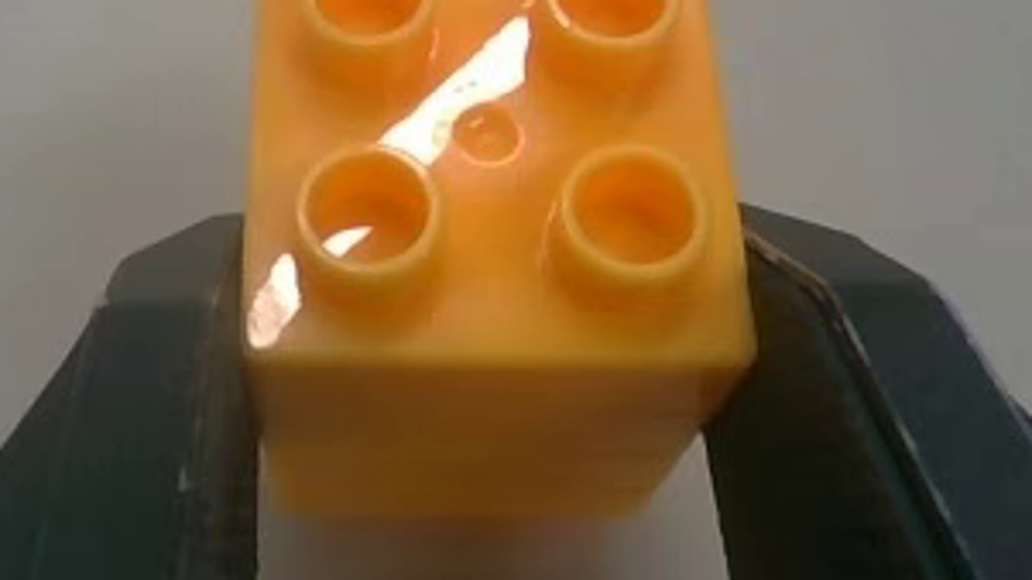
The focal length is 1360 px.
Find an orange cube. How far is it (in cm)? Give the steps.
Position in the image: (502, 327)
Endpoints: (248, 228), (738, 228)
Apparent size = 738 - 248 = 490 px
Real size: about 3.1 cm
Distance from the camera = focal length * real size / apparent size = 1360 * 3.1 / 490 = 8.6 cm
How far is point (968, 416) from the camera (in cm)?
6.7
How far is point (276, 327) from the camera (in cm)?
8.1
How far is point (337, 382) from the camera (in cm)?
8.3
